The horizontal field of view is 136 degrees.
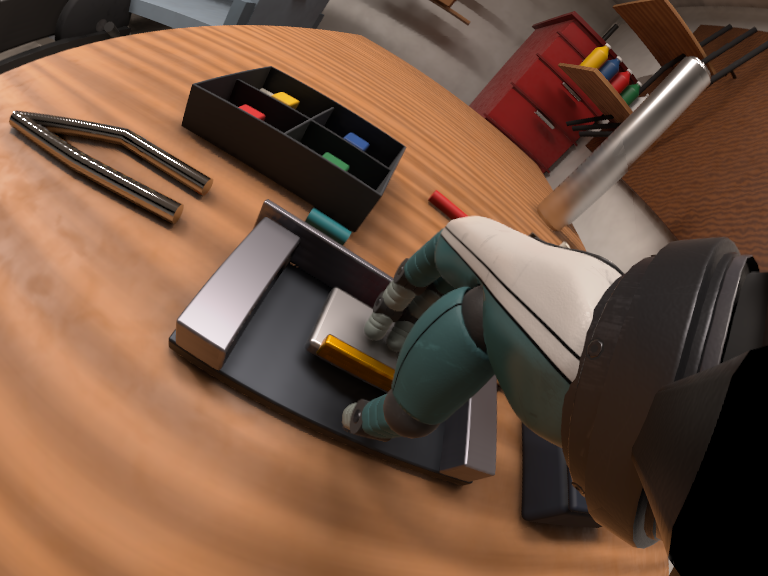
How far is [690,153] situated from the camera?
3.311 ft

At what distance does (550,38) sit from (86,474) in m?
3.100

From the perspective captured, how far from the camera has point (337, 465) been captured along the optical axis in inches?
6.73

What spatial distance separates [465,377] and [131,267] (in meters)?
0.203

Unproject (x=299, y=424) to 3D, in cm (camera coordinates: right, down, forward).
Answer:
(-5.0, 8.0, 17.4)

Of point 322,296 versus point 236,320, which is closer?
point 236,320

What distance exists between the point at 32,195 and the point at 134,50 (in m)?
0.349

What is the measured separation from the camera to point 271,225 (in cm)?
20.1

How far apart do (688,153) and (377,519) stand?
6.423 ft

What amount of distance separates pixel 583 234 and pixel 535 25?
8.551 ft

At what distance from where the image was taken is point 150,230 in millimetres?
185

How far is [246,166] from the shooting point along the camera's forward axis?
27.9 cm

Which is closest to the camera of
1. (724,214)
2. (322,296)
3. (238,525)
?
(238,525)

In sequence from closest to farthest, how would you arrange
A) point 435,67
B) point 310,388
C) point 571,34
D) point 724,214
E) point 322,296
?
point 310,388
point 322,296
point 724,214
point 571,34
point 435,67

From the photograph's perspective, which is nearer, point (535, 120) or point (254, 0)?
point (254, 0)

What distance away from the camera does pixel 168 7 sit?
1.274 m

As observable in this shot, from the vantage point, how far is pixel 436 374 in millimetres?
91

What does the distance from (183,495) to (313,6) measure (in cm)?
305.0

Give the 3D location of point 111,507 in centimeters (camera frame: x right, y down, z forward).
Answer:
(-12.8, 10.3, 8.8)

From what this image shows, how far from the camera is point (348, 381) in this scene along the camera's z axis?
197mm

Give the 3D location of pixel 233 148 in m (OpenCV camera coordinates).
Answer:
(-0.145, -0.135, 0.269)

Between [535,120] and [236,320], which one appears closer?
[236,320]

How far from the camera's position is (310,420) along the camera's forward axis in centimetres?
16.8
